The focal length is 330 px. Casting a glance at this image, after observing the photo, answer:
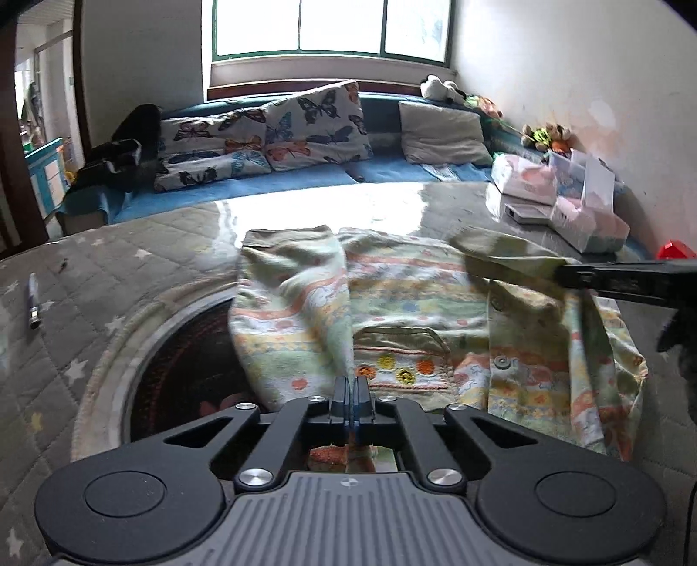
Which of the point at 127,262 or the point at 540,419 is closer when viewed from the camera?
the point at 540,419

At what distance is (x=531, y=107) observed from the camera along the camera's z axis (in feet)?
5.55

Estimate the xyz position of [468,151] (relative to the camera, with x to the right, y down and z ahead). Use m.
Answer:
(0.723, -0.952, 1.735)

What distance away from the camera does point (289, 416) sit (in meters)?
0.09

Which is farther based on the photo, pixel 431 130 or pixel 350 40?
pixel 350 40

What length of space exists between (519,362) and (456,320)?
6.4cm

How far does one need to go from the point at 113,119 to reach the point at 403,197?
1.94 metres

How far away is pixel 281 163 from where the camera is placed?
4.989 ft

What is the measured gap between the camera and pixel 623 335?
0.793 ft

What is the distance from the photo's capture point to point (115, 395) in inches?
7.39

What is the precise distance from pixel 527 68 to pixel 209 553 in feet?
8.69

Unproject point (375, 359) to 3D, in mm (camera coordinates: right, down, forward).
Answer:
(17, 38, 231)

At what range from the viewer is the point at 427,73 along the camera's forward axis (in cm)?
223.7

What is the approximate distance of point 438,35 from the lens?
2102mm

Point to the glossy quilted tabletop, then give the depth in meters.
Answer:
(131, 261), 0.312 meters

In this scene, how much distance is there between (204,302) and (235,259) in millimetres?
68

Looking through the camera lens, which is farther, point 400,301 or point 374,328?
point 400,301

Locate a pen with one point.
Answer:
(34, 301)

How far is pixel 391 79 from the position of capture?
2.19 m
